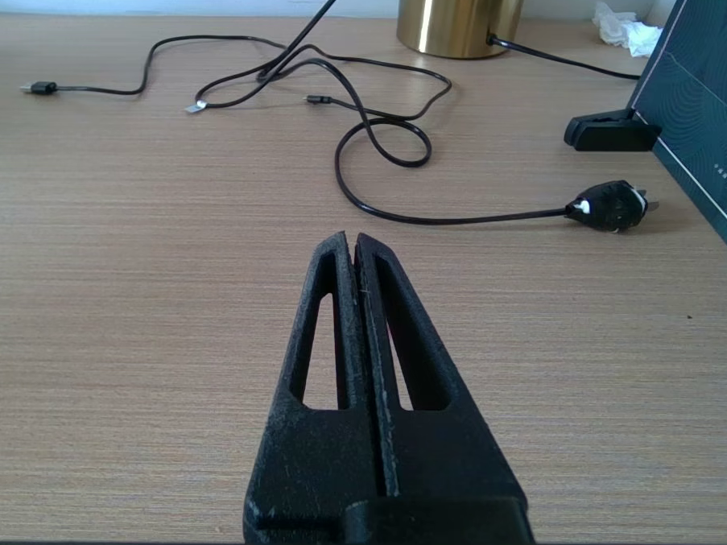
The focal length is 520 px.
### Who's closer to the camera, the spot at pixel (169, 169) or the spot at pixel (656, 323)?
the spot at pixel (656, 323)

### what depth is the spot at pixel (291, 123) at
40.9 centimetres

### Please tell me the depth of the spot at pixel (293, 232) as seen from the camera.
31.9 centimetres

